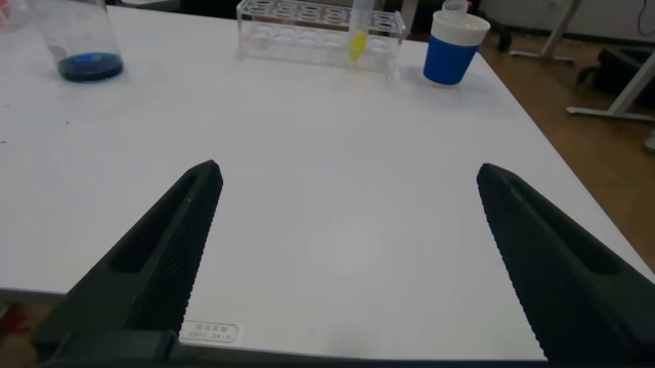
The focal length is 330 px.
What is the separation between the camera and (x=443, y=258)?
0.883 feet

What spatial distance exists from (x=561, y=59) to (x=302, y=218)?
3.329 metres

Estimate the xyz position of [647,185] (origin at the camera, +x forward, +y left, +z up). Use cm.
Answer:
(161.0, -157.7, 1.0)

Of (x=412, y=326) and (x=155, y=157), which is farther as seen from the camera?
(x=155, y=157)

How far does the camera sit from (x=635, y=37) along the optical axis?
3.234m

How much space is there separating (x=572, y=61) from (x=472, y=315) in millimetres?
3371

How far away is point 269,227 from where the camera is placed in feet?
0.904

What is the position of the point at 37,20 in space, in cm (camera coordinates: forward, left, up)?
(37.2, 32.5, 18.9)

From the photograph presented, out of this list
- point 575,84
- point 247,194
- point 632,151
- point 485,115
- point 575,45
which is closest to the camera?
point 247,194

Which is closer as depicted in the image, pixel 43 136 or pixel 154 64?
pixel 43 136

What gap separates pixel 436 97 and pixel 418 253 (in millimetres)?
284

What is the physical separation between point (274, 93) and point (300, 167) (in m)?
0.152

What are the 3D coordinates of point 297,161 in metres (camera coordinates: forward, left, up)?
(0.342, 0.028, 0.027)

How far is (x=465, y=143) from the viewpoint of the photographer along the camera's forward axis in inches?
15.57

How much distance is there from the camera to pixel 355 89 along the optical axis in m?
0.468

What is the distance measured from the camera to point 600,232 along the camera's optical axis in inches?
12.01

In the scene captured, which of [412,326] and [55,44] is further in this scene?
[55,44]

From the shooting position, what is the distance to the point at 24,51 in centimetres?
45.6

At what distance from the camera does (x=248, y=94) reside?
430 millimetres

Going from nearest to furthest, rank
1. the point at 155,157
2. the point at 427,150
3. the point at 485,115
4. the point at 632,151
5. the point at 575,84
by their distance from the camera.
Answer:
the point at 155,157 → the point at 427,150 → the point at 485,115 → the point at 632,151 → the point at 575,84

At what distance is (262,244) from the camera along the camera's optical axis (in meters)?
0.262

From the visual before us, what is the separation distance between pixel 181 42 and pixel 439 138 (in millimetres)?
428

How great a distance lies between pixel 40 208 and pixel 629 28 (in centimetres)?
457.2
